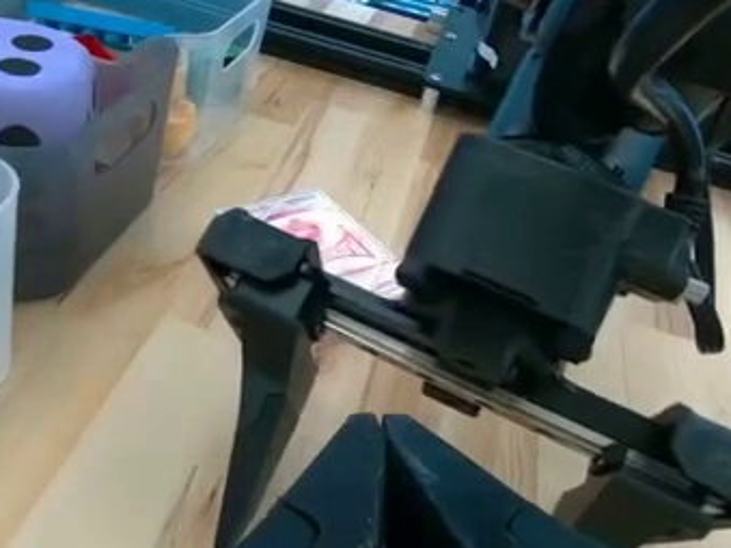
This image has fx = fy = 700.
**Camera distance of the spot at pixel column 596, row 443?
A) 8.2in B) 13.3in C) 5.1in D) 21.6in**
A)

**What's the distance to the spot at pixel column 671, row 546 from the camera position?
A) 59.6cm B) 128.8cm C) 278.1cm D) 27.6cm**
D)

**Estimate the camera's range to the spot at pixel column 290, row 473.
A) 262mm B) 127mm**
A)

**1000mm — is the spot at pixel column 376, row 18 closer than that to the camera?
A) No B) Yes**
B)

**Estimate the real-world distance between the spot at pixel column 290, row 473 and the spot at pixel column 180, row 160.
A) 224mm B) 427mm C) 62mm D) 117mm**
A)

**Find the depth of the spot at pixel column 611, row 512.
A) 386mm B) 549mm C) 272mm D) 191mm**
D)

